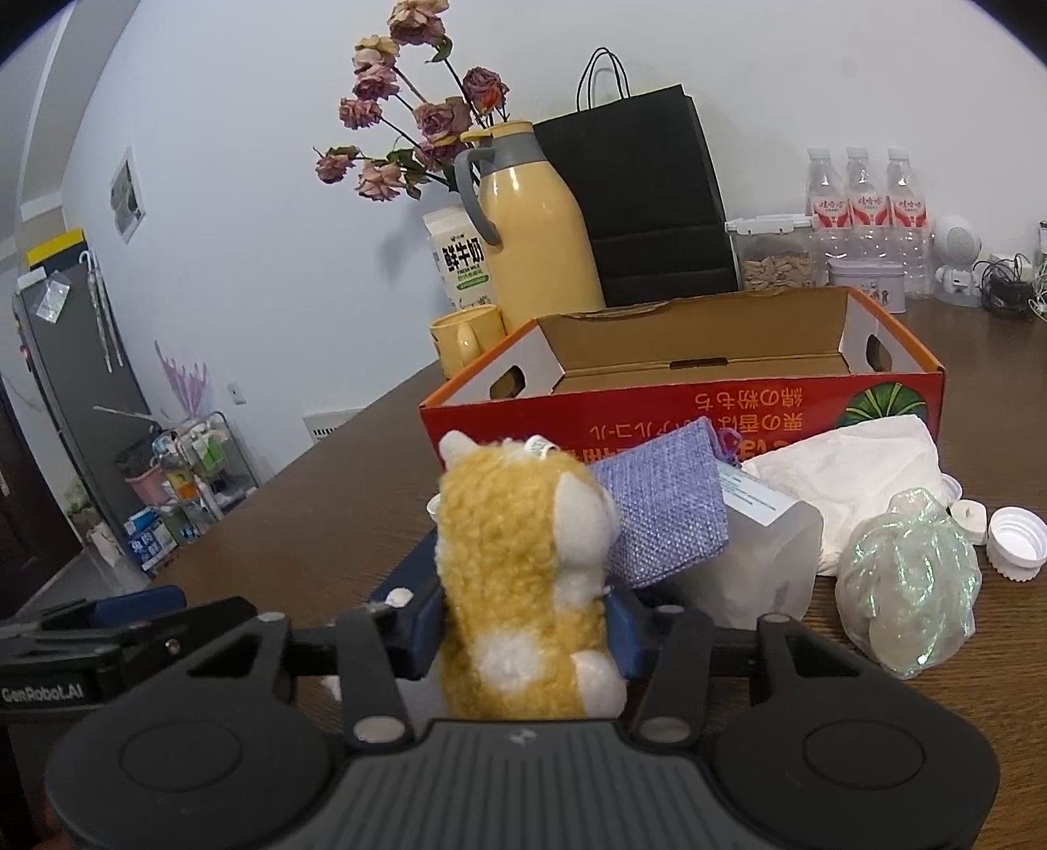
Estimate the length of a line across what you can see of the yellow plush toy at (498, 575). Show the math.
Actual size ≈ 4.0 cm
Endpoints: (440, 577), (603, 572)
Size in the image = sqrt((603 - 440)^2 + (577 - 572)^2) = 163 px
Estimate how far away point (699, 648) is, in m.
0.08
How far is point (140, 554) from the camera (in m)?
1.92
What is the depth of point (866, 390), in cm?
20.4
